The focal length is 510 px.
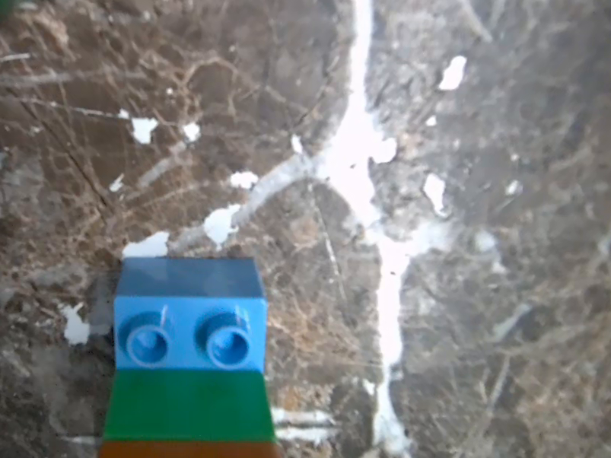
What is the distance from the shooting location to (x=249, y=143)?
11.3 cm

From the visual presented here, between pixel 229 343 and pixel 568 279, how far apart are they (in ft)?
0.276

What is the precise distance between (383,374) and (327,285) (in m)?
0.029

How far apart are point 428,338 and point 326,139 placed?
0.055 meters

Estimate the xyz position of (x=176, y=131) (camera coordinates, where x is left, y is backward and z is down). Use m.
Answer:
(0.029, -0.109, -0.020)

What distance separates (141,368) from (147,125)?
0.160 feet

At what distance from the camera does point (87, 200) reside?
0.359 feet

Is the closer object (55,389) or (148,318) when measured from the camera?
(148,318)

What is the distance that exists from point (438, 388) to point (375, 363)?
0.060ft

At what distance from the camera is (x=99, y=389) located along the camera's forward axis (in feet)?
0.413

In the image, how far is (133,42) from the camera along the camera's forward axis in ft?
0.332

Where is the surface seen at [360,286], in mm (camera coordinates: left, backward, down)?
(-11, -131, 13)

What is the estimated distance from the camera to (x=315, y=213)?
0.122 metres

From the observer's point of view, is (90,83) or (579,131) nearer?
(90,83)

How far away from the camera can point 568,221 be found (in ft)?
0.445

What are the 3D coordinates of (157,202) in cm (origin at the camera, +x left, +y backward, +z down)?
(3.4, -11.3, -0.6)

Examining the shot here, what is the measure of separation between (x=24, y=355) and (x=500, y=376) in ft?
0.399

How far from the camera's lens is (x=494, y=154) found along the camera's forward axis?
0.414ft

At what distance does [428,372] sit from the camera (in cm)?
14.3

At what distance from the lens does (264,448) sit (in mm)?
90

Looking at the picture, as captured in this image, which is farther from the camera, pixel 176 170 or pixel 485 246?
pixel 485 246
